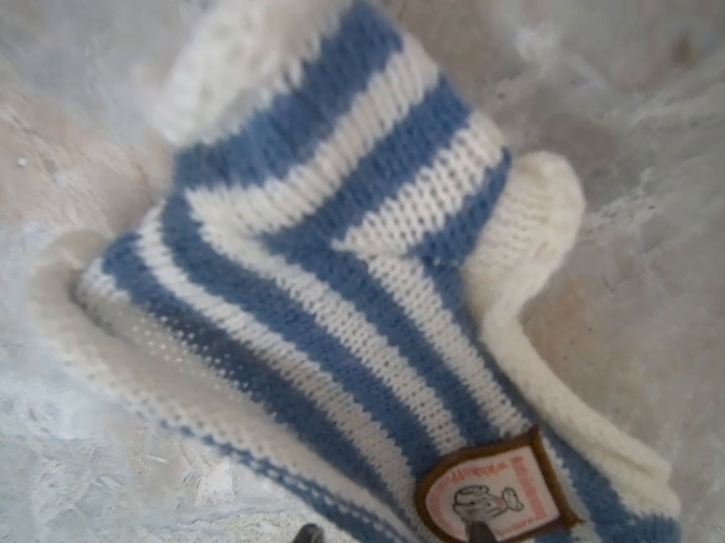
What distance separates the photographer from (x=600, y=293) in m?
0.096

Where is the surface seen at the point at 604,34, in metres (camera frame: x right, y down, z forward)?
(0.050, -0.045, 0.085)

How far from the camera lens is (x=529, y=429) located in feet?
0.294

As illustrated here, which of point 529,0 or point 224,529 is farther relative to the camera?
point 224,529

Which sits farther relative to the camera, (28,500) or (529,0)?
(28,500)

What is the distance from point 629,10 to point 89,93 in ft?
0.364

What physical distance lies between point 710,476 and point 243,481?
13.8 cm

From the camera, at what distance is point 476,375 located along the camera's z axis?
3.43 inches

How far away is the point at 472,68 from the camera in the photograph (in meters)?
0.087

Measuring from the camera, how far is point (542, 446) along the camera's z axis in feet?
0.288

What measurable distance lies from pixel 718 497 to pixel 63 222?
0.626 ft

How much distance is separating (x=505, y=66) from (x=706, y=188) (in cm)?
5.4

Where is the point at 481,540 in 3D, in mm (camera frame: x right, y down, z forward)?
(25, 54, 78)

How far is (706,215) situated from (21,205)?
6.16 inches

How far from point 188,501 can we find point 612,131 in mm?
141

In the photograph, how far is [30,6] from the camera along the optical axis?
87 millimetres

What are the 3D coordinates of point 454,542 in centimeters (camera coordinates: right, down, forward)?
(2.5, 6.7, 9.7)

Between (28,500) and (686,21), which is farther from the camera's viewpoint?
(28,500)

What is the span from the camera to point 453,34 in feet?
0.281

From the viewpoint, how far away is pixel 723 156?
0.089m

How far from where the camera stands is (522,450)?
0.287 feet
